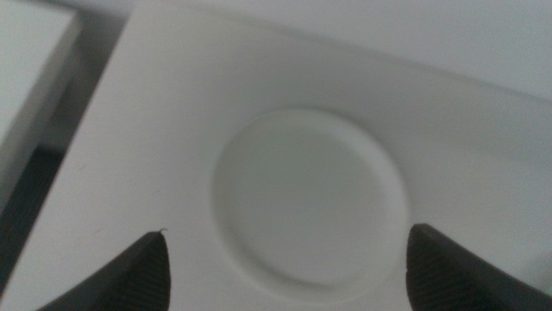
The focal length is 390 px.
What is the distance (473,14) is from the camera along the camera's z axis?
1.310 ft

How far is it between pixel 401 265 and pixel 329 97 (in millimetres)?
200

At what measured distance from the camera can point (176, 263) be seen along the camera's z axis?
1.133 feet

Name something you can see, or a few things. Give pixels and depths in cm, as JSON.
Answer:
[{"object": "white bowl", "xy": [308, 203], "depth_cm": 39.2}]

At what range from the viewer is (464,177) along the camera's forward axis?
1.450 feet

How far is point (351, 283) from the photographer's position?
1.197 feet

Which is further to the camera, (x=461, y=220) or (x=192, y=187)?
(x=461, y=220)

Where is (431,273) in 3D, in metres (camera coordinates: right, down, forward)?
(0.041, 0.031, 0.103)

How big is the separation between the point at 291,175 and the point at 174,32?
0.726 ft

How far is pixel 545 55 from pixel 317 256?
334 mm

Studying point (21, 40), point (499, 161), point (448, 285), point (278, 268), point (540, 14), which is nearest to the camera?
point (448, 285)

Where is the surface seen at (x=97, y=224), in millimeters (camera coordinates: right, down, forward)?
(-158, 61, 348)

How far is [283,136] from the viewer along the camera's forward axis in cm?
42.1

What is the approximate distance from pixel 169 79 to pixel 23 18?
0.182m

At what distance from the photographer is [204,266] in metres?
0.348

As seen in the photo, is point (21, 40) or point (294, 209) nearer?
point (294, 209)

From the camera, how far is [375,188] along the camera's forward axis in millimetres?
414

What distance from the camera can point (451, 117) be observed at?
1.568ft
